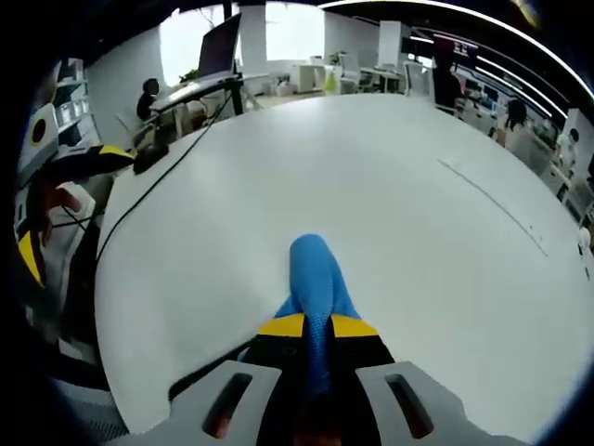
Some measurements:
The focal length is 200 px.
The estimated depth of point column 434, row 319 from the camera is 122 millimeters.
The z-distance from the camera to the table near column 390, row 204 is 207 millimeters.
The camera's distance to the blue cloth near column 315, row 269 comes out to 124 millimeters.
In this photo, of point column 227, row 203 and point column 218, row 265, the one closer to the camera is point column 218, row 265.
The estimated depth of point column 170, row 340 from the camera is 111 millimeters.
The distance between the lens and point column 167, row 113 is 1444 millimeters.
